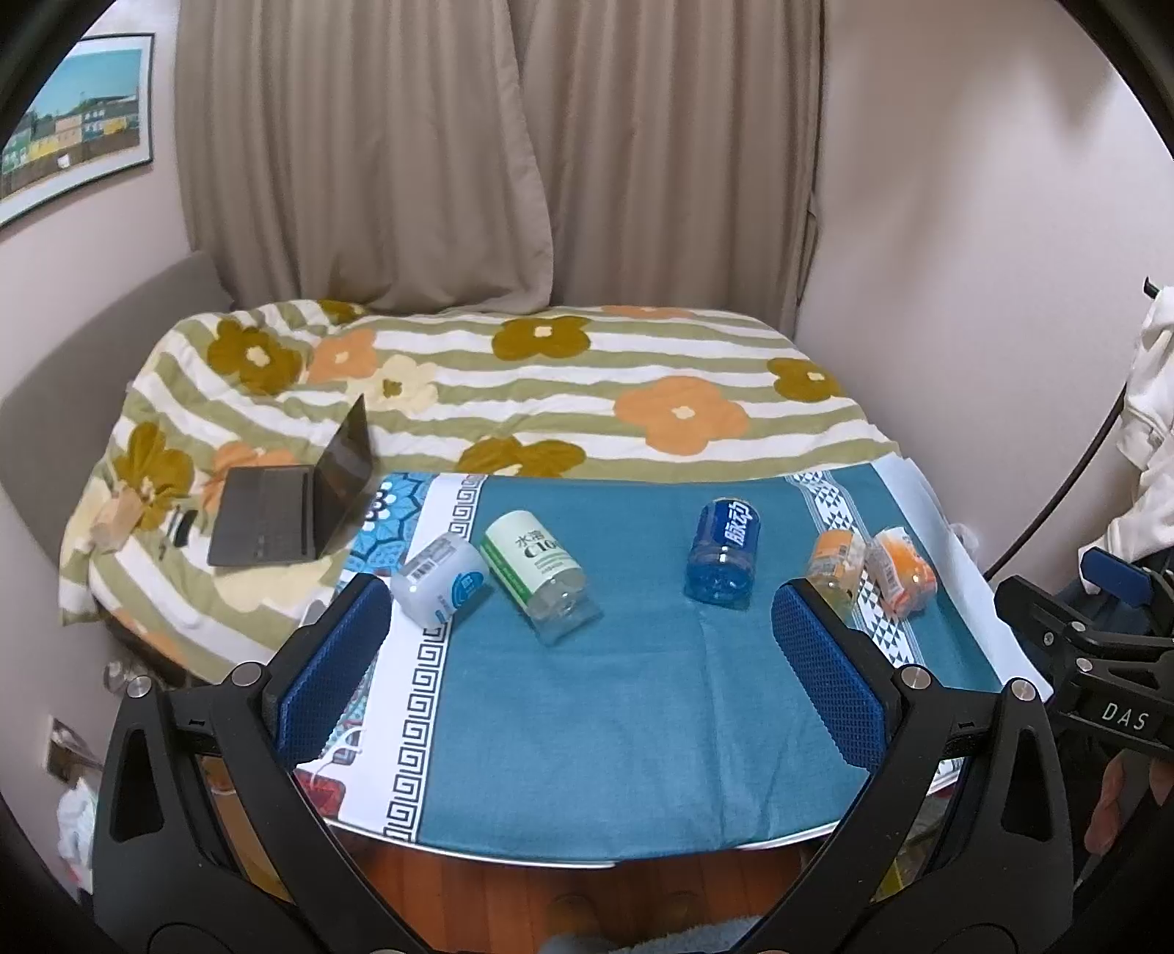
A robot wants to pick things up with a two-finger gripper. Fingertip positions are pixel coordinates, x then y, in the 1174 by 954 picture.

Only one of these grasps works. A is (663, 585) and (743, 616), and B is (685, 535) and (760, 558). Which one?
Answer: B

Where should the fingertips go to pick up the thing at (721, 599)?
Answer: [[682, 542], [762, 559]]

